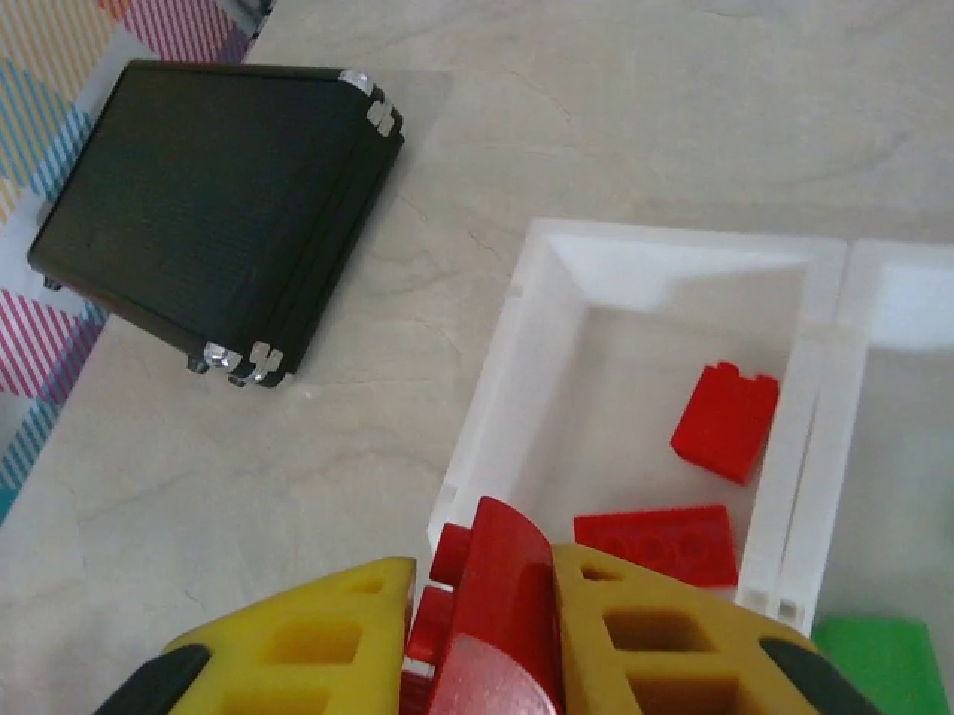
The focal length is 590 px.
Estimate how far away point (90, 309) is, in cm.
57.3
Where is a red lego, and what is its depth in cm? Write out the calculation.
Location: (720, 435)
Edges: (706, 468), (744, 379)
Size in the image = √((744 − 706)² + (468 − 379)²) = 97 px
Physical size ≈ 4.0 cm
Distance = focal length × physical size ÷ size in the image = 590 × 4.0 ÷ 97 = 24.3 cm
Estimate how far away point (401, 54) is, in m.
0.46
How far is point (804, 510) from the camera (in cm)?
17.8
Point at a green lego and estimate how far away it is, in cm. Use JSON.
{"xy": [883, 654], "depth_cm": 19.5}
